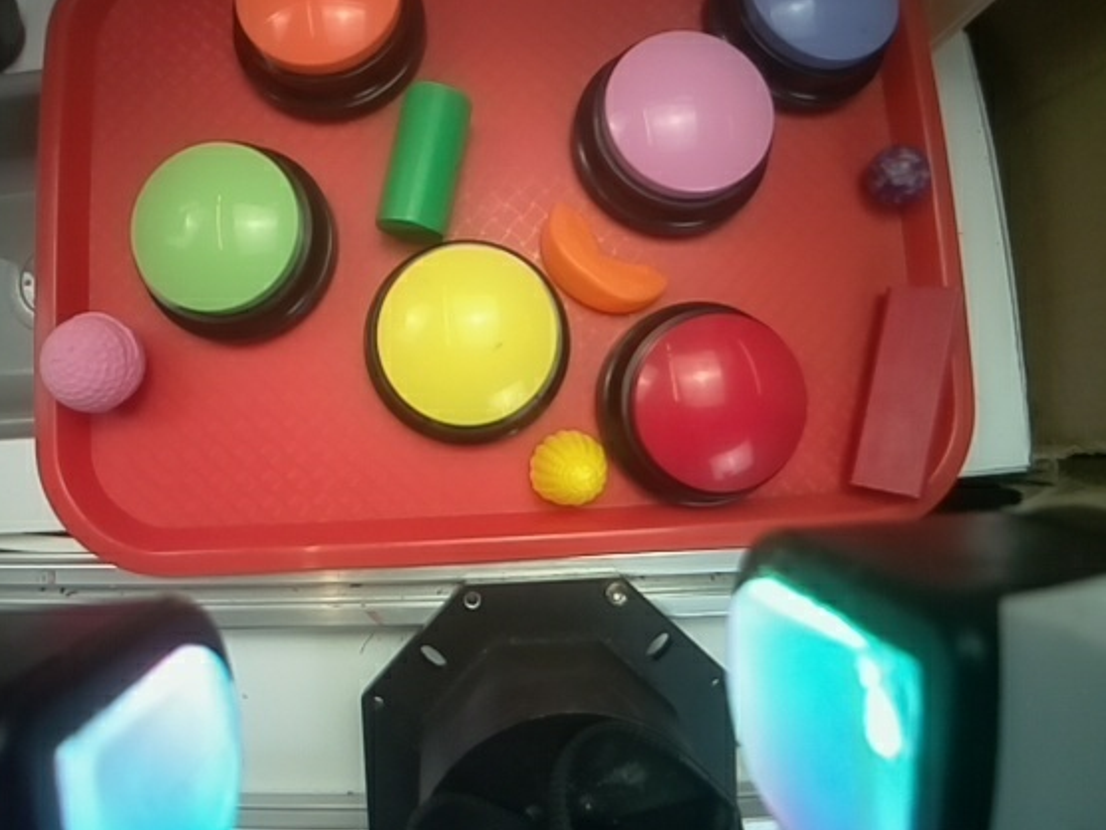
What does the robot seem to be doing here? It seems to be getting ready to press a button or pick up an object from the tray, though nothing is being touched yet.
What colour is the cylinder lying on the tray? Green.
Range to the pink button at (686, 112), in cm? No need to be exact. 26 cm.
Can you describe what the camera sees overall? A tray with a raised rim holds several round, domed buttons on black bases, along with small balls and toy-like blocks of different shapes. Below it are a pale surface with metal rails and a dark, angular fixture. Two blurry gripper fingers with glowing faces show at the bottom corners.
Does the pink ball at (90, 362) have a width larger than 7 cm? No.
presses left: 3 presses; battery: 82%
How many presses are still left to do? There are 3 presses left to do.
The pink ball at (90, 362) is how far from the camera, in cm? No need to be exact. 26 cm.
